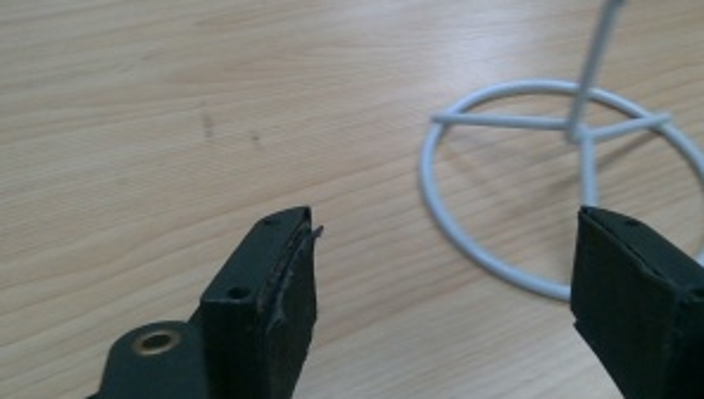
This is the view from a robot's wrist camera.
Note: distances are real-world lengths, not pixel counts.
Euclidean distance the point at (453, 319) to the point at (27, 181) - 201 mm
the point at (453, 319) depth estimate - 191 mm
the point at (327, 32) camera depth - 322 mm
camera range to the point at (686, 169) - 235 mm
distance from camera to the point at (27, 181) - 247 mm
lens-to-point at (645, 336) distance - 74 mm
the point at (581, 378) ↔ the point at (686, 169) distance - 128 mm
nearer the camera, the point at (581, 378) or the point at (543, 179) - the point at (581, 378)
